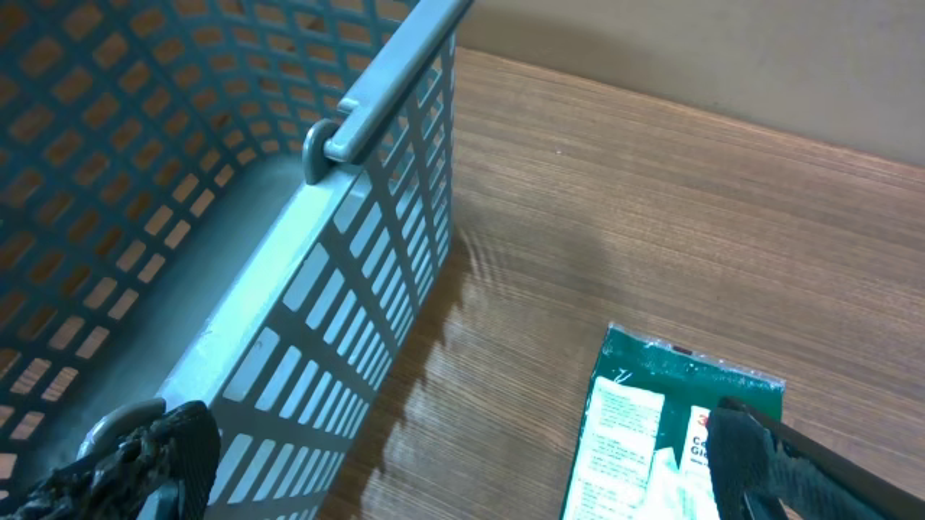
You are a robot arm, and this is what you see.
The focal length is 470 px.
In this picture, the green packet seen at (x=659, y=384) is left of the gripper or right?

right

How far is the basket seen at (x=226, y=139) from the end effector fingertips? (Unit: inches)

17.1

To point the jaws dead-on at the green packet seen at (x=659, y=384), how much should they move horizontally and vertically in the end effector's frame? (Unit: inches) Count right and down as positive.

5.9, 6.7

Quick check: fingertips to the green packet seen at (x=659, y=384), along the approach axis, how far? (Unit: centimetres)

21.0

